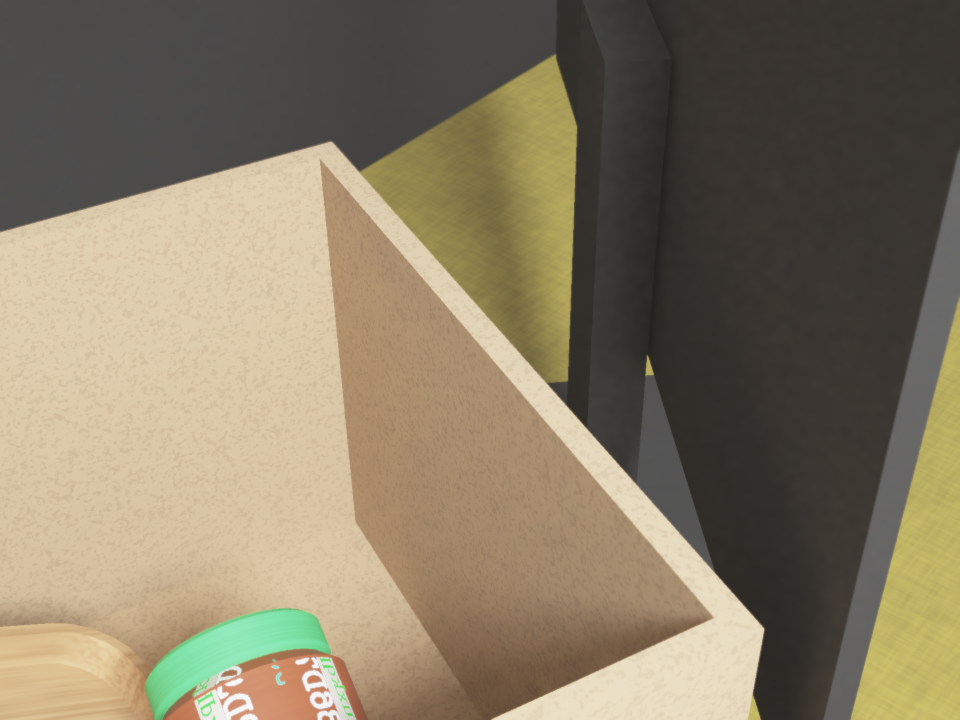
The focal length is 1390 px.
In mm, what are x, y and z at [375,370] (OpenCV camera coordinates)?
(-45, 5, 604)

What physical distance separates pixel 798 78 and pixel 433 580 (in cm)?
32.3

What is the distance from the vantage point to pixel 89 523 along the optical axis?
0.633 metres

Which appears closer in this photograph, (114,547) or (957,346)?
(114,547)

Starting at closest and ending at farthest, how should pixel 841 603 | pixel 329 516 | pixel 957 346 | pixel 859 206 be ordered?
pixel 859 206, pixel 841 603, pixel 329 516, pixel 957 346

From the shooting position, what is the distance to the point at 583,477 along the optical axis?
0.440 m

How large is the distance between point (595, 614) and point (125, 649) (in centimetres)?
19.9

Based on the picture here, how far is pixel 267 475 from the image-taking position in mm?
670

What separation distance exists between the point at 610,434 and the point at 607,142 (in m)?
0.154

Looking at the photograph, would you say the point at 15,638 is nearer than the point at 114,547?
Yes

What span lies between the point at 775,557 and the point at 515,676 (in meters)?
0.166

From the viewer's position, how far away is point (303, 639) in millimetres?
456

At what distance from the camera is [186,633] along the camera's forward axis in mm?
664

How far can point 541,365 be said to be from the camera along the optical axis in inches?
32.24

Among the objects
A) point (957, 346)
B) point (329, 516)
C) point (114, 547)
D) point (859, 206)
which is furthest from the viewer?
point (957, 346)

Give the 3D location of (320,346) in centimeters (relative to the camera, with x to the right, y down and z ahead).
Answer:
(-7.3, -0.6, 64.0)

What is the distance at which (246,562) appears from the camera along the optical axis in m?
0.697

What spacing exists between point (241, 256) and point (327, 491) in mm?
154

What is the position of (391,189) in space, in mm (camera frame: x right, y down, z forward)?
(-61, -118, 968)

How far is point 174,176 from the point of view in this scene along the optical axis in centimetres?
122.9

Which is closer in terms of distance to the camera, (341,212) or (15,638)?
(15,638)

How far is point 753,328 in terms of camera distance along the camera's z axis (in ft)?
1.438

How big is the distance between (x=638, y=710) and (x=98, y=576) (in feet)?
1.164
